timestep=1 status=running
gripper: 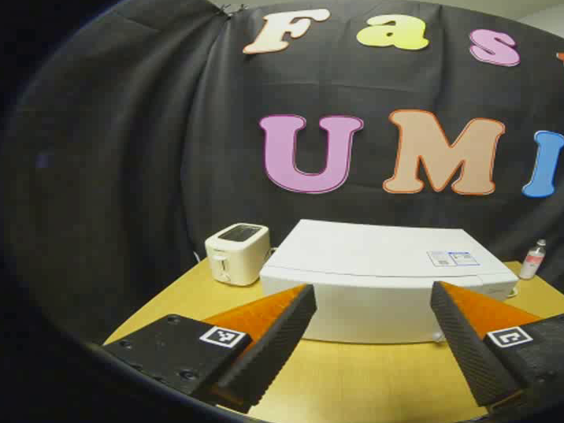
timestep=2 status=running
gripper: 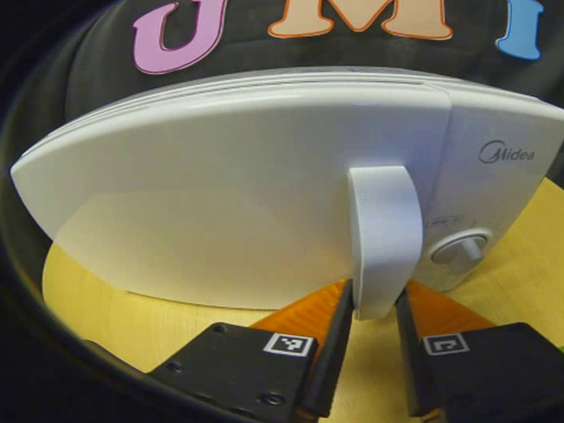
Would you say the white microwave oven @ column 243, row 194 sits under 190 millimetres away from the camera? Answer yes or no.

Yes.

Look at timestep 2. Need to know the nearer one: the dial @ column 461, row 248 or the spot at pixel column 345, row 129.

spot at pixel column 345, row 129

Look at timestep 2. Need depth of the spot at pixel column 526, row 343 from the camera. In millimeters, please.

43

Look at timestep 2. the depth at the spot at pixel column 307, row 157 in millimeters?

92

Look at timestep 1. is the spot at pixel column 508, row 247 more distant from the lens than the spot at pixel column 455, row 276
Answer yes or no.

Yes.

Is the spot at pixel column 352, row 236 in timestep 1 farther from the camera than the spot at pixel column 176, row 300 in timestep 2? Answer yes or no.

Yes.

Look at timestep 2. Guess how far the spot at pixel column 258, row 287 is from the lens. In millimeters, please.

180

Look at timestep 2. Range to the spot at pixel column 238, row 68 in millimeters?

420

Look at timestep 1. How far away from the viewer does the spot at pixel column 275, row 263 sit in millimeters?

412

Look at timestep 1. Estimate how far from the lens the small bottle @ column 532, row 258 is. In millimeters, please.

443

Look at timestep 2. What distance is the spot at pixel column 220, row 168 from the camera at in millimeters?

103

